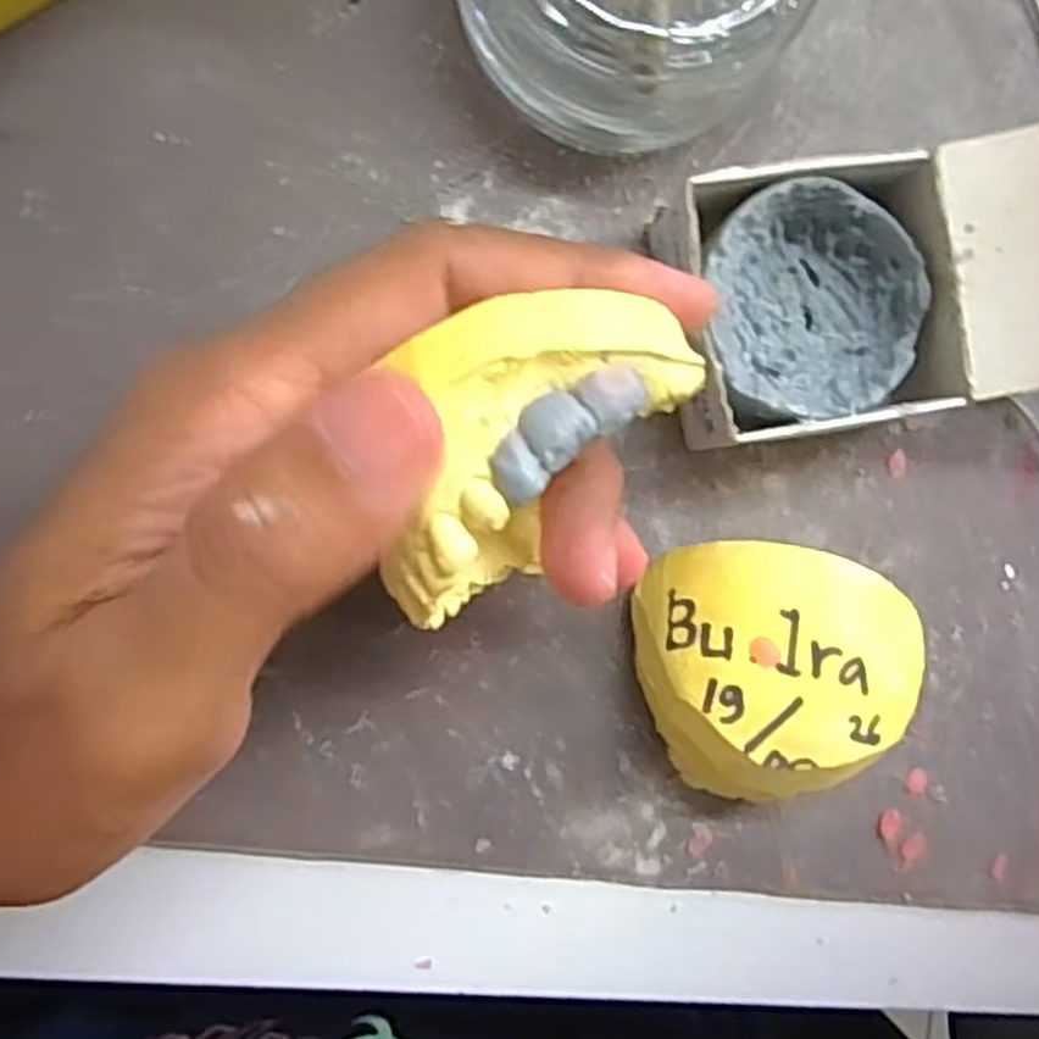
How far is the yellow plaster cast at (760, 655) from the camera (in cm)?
21.3
